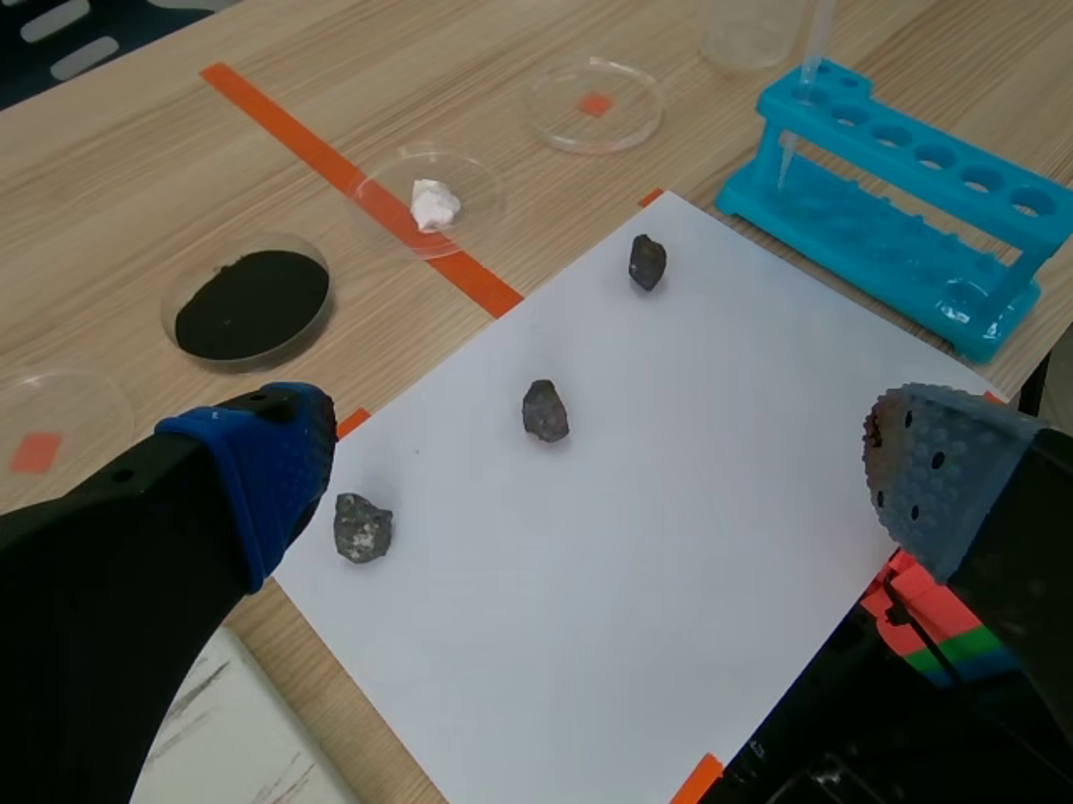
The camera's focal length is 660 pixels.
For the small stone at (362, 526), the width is 2.3 centimetres.
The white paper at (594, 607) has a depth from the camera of 26.4 centimetres.
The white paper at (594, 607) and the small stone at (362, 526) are 9.9 centimetres apart.
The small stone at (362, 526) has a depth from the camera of 26.7 centimetres.
